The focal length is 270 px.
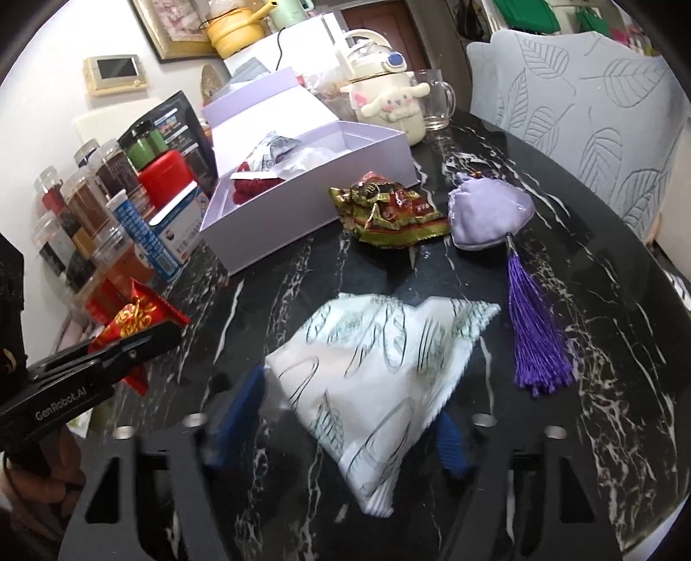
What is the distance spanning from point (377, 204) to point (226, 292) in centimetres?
16.3

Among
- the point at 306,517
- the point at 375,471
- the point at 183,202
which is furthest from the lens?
the point at 183,202

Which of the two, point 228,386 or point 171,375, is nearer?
point 228,386

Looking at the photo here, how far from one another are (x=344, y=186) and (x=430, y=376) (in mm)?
201

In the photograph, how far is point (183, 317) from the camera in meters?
0.16

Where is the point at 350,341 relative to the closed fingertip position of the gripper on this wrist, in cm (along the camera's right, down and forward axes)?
(0.3, -2.0, -3.6)

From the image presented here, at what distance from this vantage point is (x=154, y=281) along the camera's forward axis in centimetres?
33.0

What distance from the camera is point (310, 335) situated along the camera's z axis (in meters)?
0.11

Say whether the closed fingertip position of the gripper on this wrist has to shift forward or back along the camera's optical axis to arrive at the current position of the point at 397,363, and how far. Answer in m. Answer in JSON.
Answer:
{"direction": "back", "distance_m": 0.047}

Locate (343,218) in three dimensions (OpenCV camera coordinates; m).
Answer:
(0.003, -0.062, 0.210)

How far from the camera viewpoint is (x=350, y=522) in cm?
8.5

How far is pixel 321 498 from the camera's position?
0.319 feet

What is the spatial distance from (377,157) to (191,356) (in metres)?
0.24

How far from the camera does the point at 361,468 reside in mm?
72

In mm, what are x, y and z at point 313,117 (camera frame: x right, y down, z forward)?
(-45, -308, 387)

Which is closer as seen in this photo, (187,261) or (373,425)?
(373,425)

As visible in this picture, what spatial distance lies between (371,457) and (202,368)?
0.523 ft

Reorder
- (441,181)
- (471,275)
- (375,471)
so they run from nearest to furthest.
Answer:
1. (375,471)
2. (471,275)
3. (441,181)

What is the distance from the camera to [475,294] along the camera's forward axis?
0.14 meters

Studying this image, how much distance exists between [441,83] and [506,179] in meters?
0.22

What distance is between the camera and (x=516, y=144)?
260mm

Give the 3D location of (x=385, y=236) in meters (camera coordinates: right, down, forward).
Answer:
(0.030, -0.038, 0.167)

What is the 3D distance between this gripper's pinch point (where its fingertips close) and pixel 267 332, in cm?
7.6

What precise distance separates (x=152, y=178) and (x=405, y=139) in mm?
389

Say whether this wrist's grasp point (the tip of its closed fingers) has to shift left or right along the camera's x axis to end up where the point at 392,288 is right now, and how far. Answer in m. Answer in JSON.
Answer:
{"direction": "right", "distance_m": 0.033}

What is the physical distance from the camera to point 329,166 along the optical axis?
21.9 centimetres
